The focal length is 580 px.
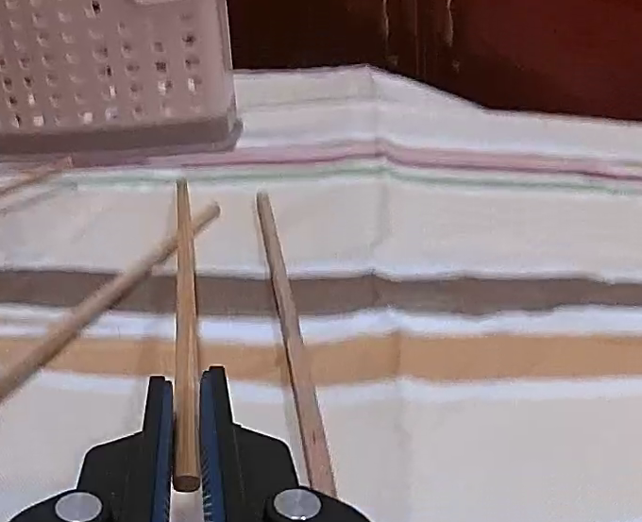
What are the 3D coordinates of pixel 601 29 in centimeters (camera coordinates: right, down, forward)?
(32.9, -24.8, 56.0)

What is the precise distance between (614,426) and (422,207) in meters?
0.157

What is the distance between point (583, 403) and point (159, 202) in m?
0.236

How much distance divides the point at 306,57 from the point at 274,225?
22.45 inches

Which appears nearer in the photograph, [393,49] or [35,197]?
[35,197]

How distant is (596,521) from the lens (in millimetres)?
143

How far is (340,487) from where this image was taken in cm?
15.7

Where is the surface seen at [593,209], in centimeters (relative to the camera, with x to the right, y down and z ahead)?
(15.5, -2.7, 29.9)

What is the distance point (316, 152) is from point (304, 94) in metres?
0.165

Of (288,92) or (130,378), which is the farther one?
(288,92)

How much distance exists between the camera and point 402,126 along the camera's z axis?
0.397m

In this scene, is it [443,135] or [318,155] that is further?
[443,135]

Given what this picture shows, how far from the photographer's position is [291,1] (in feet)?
2.467

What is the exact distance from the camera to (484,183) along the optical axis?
32.3cm

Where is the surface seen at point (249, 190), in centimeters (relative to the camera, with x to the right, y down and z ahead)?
(-3.9, -3.9, 31.8)

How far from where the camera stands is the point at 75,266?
255 millimetres

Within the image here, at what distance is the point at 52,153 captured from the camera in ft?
1.208

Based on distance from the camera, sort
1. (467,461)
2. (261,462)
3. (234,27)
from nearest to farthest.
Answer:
1. (261,462)
2. (467,461)
3. (234,27)

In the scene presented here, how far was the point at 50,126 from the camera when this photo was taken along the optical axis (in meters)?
0.357

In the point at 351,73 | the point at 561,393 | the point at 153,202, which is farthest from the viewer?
the point at 351,73

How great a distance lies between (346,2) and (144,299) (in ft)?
1.975

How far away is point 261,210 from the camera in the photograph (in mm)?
292

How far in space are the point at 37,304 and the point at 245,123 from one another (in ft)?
0.758
